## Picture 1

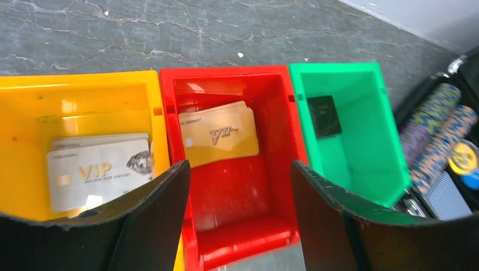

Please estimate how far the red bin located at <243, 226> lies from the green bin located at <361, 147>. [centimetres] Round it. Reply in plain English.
About 17 centimeters.

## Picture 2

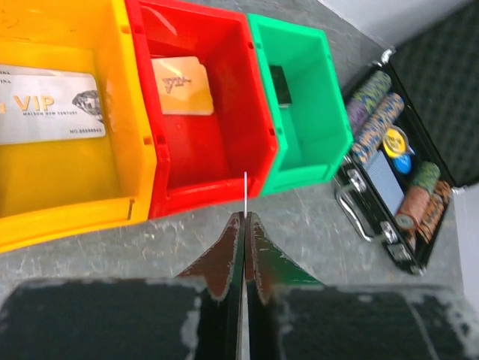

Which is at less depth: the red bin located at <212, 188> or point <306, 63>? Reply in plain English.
Looks like the red bin located at <212, 188>.

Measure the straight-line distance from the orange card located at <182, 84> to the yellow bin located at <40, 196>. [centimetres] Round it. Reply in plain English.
Best guess: 17 centimeters.

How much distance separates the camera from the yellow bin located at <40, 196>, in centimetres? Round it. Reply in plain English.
Close to 26 centimeters.

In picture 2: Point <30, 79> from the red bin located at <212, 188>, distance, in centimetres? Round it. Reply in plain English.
About 17 centimeters.

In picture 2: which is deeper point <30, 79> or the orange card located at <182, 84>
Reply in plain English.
Looks like the orange card located at <182, 84>.

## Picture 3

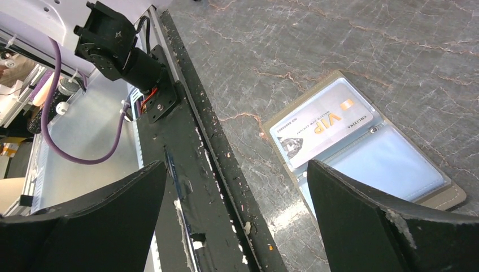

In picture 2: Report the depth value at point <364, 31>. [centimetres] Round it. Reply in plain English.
Roughly 60 centimeters from the viewpoint.

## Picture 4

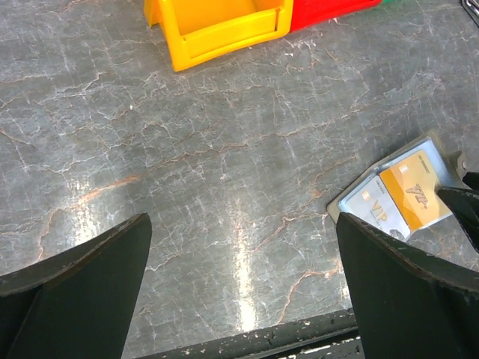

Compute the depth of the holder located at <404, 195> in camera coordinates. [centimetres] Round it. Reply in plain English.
36 centimeters from the camera.

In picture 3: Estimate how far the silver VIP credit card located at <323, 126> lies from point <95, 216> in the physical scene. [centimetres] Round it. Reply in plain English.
I'd say 21 centimeters.

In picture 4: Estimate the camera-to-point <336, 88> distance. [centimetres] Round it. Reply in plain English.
About 36 centimeters from the camera.

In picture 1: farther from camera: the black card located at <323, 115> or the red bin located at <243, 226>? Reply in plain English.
The black card is the farther one.

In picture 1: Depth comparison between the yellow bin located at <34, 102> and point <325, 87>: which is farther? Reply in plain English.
That would be point <325, 87>.

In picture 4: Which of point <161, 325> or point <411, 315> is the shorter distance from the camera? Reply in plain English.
Point <411, 315>, I think.

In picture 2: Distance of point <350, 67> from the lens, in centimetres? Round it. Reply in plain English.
Its depth is about 55 centimeters.

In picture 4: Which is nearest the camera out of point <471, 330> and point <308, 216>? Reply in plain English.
Closer: point <471, 330>

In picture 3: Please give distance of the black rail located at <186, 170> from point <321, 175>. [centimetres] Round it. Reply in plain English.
Estimated: 24 centimeters.

